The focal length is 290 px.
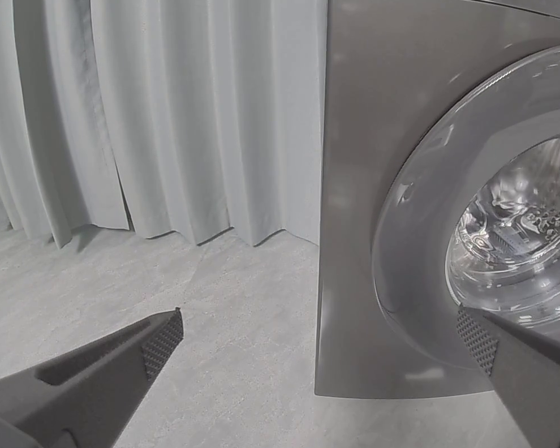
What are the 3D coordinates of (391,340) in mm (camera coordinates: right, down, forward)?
(168, 187, 435)

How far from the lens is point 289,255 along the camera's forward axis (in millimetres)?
993

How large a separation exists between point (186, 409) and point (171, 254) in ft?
1.78

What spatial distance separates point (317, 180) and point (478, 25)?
67.2 cm

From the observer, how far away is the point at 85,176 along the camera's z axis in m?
0.94

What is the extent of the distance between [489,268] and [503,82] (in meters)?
0.33

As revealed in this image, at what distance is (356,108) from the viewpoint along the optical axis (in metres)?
0.25

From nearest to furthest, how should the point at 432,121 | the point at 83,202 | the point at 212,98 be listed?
the point at 432,121
the point at 212,98
the point at 83,202

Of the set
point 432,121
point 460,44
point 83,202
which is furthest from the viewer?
point 83,202

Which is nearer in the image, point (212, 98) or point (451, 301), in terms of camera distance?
point (451, 301)

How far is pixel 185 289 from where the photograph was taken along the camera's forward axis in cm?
88.0

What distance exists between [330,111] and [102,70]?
2.657ft

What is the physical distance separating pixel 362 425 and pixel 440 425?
0.16m

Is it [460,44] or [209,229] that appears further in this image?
[209,229]

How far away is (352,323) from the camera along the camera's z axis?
424 mm

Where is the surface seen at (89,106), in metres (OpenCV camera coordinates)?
(-0.612, -0.340, 0.798)

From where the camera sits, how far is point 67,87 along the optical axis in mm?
755

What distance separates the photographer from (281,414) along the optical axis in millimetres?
579

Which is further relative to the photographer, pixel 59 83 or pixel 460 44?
pixel 59 83

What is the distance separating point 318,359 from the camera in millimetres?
500

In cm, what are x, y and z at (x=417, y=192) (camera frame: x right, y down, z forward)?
(12.8, -2.6, 25.8)

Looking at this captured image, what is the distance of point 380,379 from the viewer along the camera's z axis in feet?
1.69

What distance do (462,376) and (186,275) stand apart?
78.2 cm
